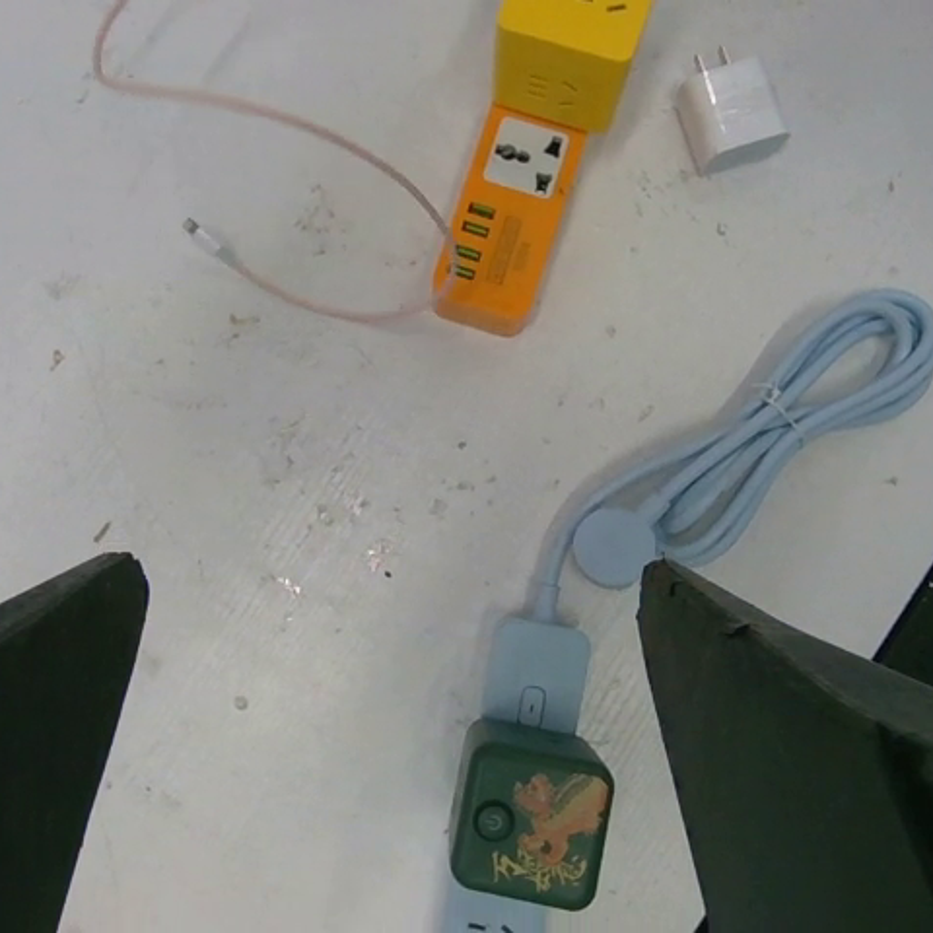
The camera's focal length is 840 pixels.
Operator: In the photo, is the light blue power strip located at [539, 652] right or left of the small white adapter located at [727, 111]?
Robot: Left.
Operator: one word, left or right: which side of the small white adapter located at [727, 111] is the dark green cube adapter located at [533, 786] on in the picture?
Robot: Left.
Operator: Is the orange USB charger too wide to fit between the fingers when they open to 26 mm?
Robot: Yep.
Operator: Where the small white adapter located at [727, 111] currently is, that's where the orange USB charger located at [521, 173] should go; what's the move in the camera's left/right, up/down and forward/back directions? I need it in millimetres.
Robot: Right by 100 mm / up by 32 mm / forward by 3 mm.
Operator: With respect to the picture, does the small white adapter located at [727, 111] head down or up to reach the light blue power strip?
Robot: Down.
